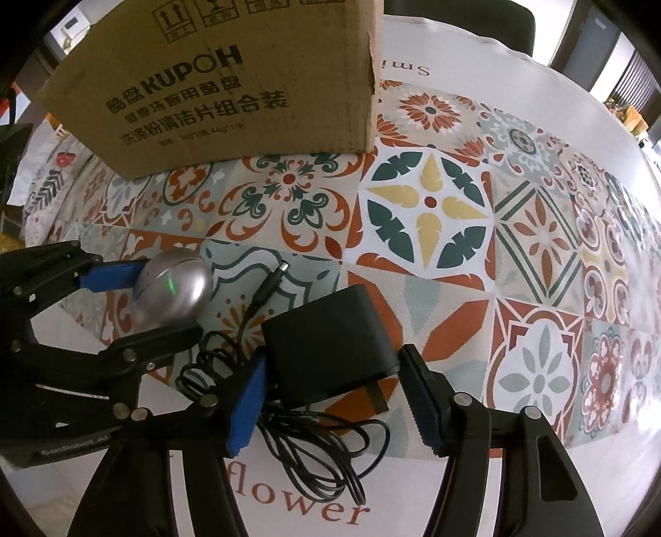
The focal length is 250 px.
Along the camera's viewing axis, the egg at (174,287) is 0.11 metres out.
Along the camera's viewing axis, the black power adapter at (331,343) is 0.10 metres out.
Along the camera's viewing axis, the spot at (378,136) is 0.16 metres out.
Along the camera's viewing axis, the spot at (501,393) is 0.11 metres out.
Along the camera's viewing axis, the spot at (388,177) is 0.15 metres out.
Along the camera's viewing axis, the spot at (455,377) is 0.12 metres out.
